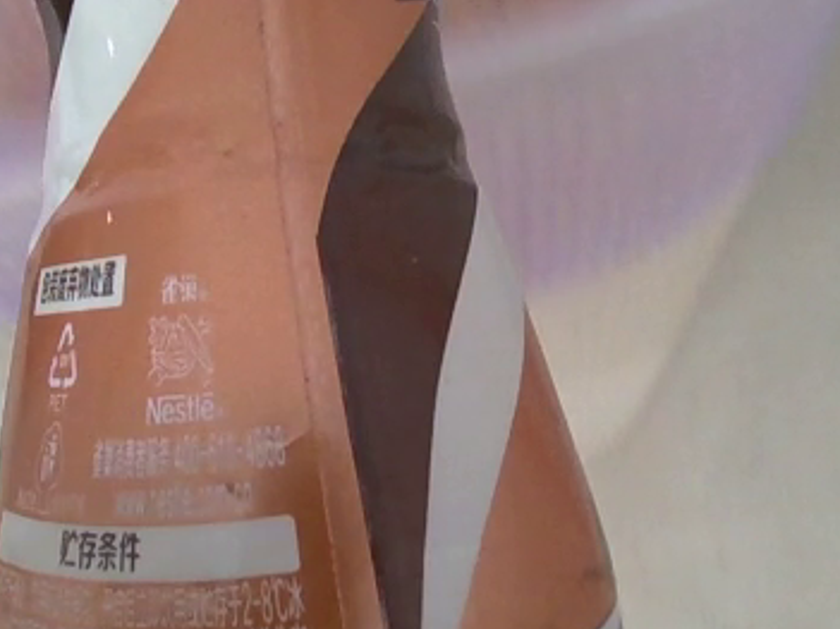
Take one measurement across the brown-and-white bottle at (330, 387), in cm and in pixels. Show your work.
Actual size ≈ 4.0 cm
Opposite edges: (10, 387), (554, 387)
Size in the image = 554 − 10 = 544 px
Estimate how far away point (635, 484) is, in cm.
40.2
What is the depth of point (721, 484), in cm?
39.4
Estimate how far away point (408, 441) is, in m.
0.062
